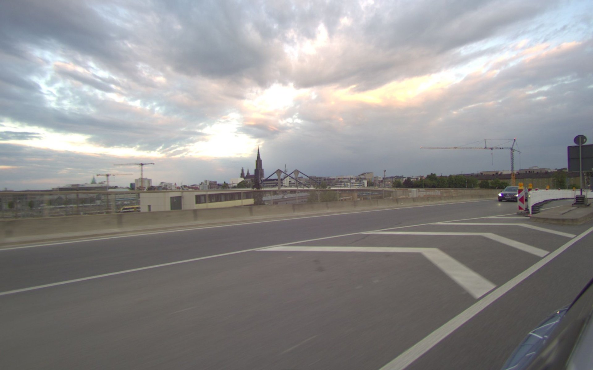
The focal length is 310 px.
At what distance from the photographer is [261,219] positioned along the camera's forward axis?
12.6 m

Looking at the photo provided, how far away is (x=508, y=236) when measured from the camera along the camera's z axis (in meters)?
8.76

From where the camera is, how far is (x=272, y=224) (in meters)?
11.3

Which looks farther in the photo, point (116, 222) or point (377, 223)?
point (377, 223)

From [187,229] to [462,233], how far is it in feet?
28.3

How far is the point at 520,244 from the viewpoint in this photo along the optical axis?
7756 mm

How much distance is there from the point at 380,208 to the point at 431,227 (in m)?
8.00

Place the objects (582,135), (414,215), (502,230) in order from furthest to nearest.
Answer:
(582,135) → (414,215) → (502,230)

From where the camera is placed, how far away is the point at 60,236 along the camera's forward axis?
319 inches

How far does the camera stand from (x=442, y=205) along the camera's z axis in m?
21.5

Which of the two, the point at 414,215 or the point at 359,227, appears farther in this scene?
the point at 414,215

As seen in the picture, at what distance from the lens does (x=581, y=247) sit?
291 inches

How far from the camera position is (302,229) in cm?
1013

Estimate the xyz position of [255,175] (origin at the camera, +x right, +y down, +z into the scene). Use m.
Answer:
(-6.01, -0.96, 50.36)

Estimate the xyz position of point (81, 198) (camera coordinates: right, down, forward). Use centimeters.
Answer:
(-768, 60, 1113)

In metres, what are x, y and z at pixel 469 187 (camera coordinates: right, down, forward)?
(21.77, 0.68, 37.79)

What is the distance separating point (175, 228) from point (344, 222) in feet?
20.2

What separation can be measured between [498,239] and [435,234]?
161cm

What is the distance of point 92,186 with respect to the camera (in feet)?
37.3

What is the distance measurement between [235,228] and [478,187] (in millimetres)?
39379

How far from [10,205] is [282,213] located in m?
9.54

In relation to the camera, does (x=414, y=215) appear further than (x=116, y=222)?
Yes

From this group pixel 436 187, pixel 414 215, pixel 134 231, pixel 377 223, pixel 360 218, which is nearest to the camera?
pixel 134 231
